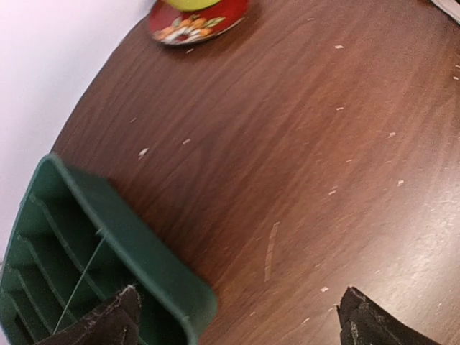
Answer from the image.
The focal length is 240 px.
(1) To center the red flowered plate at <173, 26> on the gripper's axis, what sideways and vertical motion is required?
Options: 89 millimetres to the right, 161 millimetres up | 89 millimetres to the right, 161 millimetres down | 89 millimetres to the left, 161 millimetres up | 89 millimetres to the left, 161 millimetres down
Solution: 89 millimetres to the left, 161 millimetres up
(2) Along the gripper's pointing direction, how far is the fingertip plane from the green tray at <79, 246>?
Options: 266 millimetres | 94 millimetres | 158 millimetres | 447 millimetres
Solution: 94 millimetres
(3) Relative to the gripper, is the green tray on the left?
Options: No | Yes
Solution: Yes
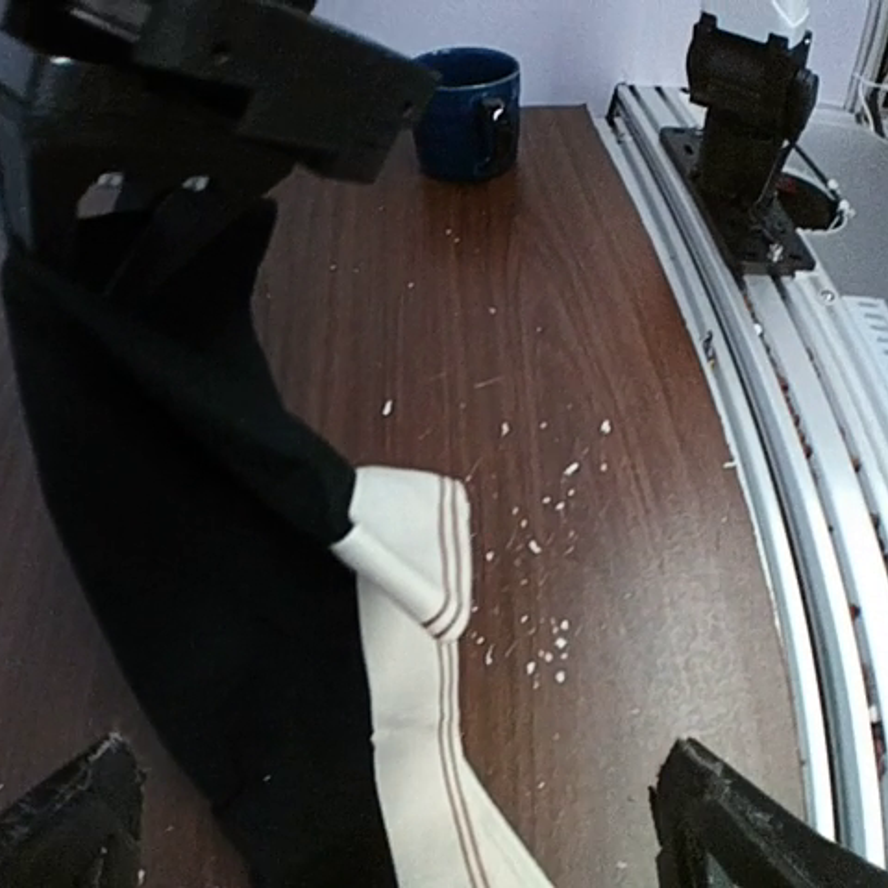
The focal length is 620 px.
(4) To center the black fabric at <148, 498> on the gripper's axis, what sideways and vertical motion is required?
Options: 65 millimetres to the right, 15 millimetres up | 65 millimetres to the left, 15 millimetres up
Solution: 65 millimetres to the left, 15 millimetres up
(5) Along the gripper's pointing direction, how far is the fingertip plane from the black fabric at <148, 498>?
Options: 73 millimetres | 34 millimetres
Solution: 73 millimetres
